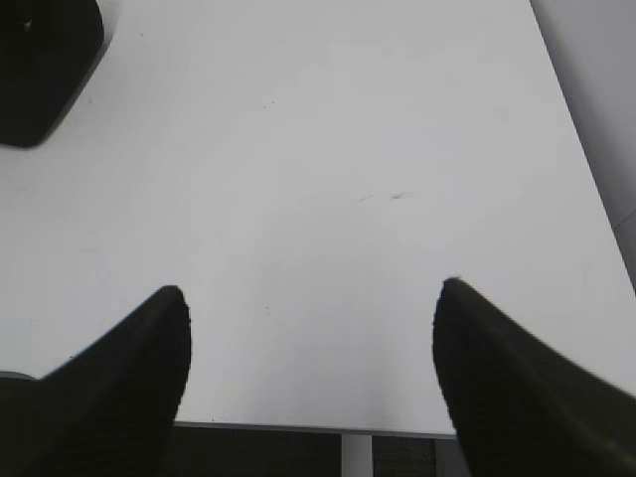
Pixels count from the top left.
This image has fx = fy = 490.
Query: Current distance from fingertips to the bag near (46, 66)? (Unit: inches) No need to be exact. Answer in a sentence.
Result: The bag near (46, 66) lies roughly 14 inches from the fingertips.
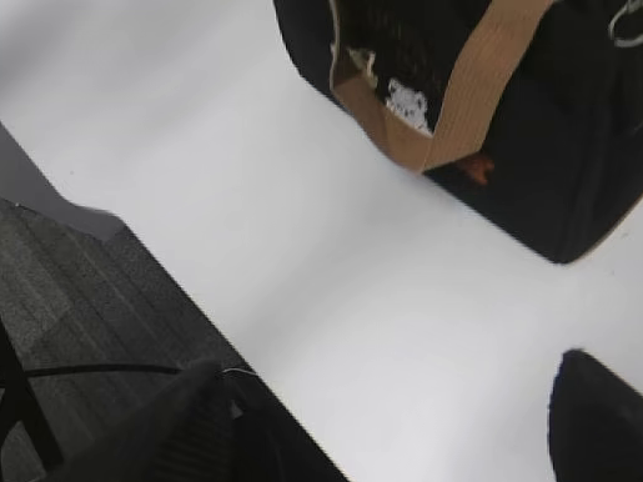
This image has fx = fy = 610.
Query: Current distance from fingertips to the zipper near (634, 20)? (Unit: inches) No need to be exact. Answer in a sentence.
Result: The zipper near (634, 20) lies roughly 9 inches from the fingertips.
